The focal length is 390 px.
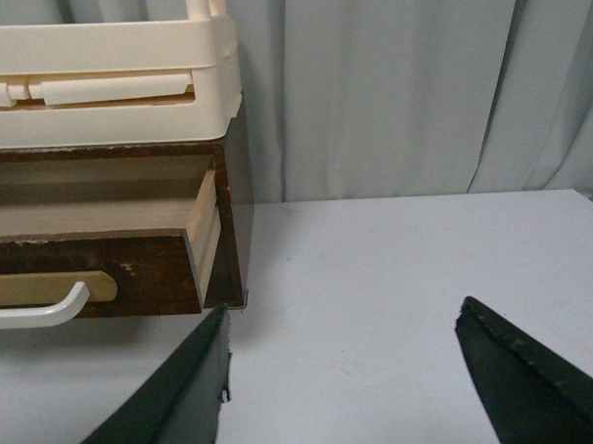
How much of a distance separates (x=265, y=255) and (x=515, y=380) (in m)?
0.52

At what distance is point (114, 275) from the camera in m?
0.29

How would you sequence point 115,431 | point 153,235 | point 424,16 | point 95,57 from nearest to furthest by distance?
point 115,431, point 153,235, point 95,57, point 424,16

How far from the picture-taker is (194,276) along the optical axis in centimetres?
29.3

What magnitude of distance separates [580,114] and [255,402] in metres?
0.69

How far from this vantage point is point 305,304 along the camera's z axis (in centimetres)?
49.4

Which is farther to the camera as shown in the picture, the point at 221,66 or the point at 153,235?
the point at 221,66

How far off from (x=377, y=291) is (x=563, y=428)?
0.46 m

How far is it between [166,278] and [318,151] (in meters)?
0.43

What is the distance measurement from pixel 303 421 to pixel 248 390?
0.07 metres

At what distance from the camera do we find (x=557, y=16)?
0.55 m

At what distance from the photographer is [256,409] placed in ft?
1.22

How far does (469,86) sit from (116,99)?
515mm

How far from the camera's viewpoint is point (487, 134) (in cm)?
66.6

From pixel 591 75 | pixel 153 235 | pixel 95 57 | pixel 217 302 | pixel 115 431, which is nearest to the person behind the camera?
pixel 115 431

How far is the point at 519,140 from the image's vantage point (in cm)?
66.8

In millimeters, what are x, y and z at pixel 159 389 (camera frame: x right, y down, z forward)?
(-25, 30, 70)

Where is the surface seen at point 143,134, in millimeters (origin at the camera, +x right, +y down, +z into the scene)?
(-145, -83, 368)

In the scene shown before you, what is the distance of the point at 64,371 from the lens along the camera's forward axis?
16.24 inches

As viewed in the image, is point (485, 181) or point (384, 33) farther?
point (485, 181)

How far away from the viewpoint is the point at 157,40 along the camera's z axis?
33.1 centimetres

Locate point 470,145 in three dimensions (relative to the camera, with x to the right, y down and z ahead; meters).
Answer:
(0.299, -0.132, 0.670)

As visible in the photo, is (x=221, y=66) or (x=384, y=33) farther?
(x=384, y=33)
